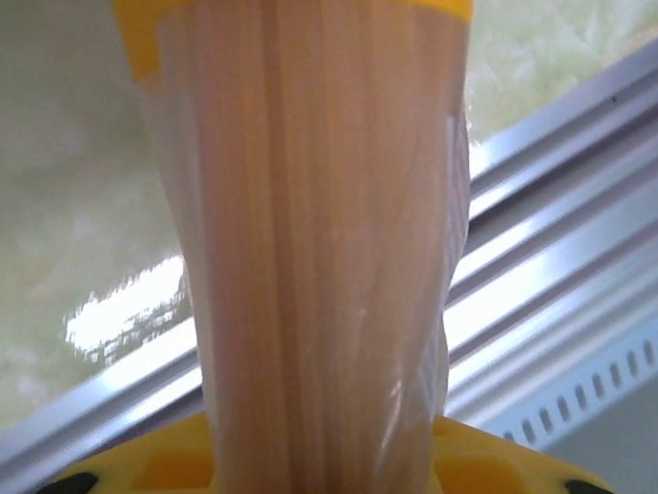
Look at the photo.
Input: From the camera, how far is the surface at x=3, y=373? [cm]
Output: 16.6cm.
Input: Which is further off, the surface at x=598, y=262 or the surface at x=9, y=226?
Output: The surface at x=598, y=262.
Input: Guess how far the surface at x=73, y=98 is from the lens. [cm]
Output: 14.4cm.
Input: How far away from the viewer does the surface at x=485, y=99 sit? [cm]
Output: 18.4cm.
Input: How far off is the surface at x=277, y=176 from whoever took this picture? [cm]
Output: 5.5cm.
